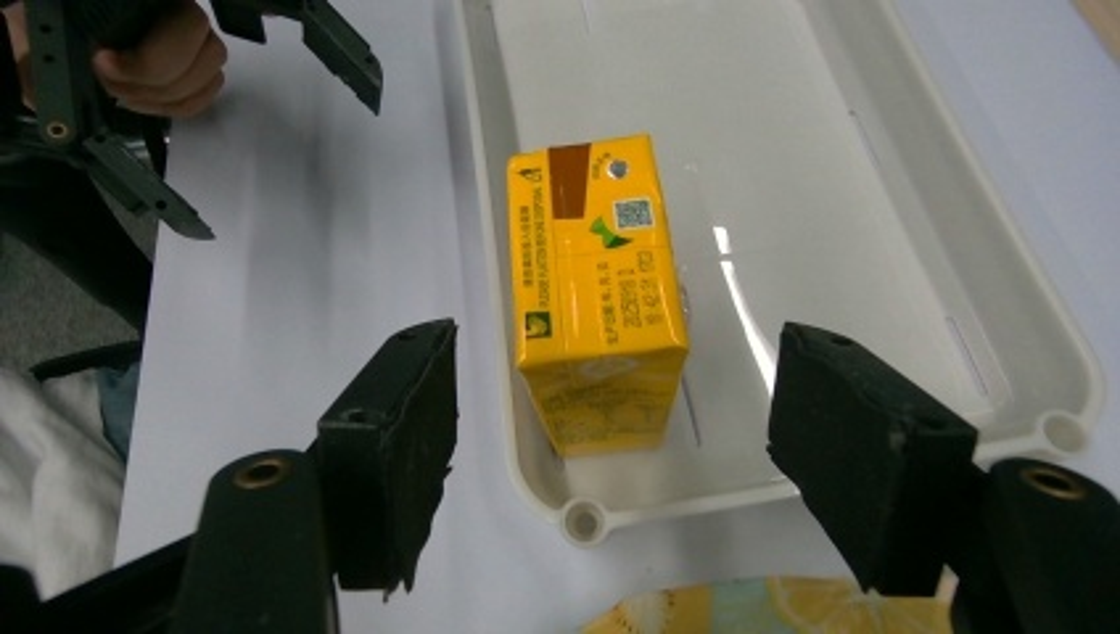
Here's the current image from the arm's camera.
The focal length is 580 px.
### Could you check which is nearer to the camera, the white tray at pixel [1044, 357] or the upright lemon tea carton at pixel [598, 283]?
upright lemon tea carton

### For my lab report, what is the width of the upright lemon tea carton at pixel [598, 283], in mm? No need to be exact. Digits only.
41

